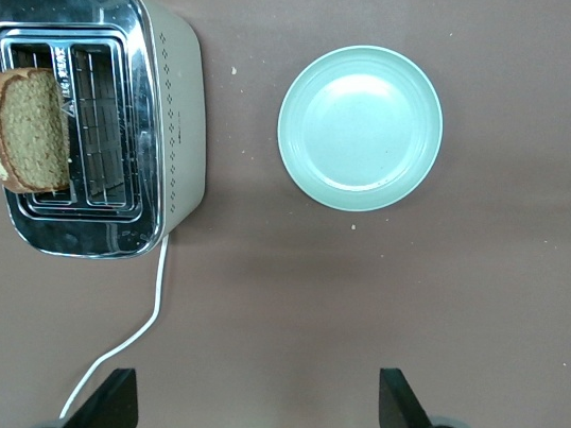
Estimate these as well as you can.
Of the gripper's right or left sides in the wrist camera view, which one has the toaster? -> Left.
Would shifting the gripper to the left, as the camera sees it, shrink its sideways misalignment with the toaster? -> Yes.
